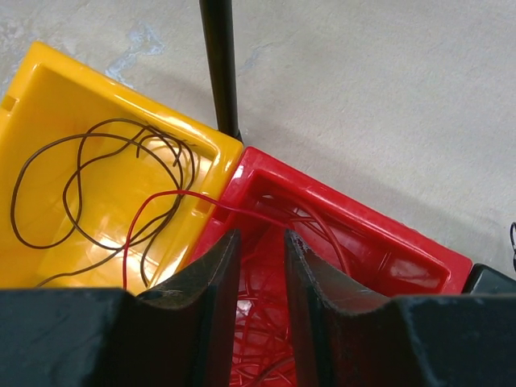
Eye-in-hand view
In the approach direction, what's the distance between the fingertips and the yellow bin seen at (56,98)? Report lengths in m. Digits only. 0.062
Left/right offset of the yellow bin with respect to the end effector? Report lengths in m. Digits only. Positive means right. -0.107
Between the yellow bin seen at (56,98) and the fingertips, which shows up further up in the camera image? the yellow bin seen at (56,98)
